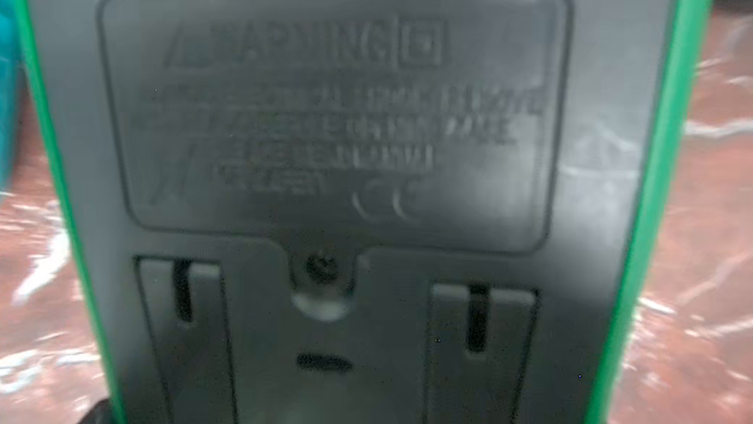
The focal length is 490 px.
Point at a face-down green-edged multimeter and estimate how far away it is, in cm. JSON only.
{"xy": [354, 204], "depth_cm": 6.1}
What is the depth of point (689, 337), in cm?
15.4
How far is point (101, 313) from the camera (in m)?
0.073
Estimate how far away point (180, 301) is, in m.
0.070
